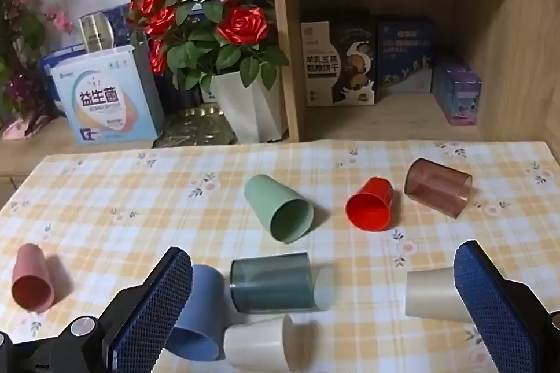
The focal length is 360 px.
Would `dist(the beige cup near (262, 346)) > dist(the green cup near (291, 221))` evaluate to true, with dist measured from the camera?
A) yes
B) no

B)

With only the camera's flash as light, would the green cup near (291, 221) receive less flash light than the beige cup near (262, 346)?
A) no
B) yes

B)

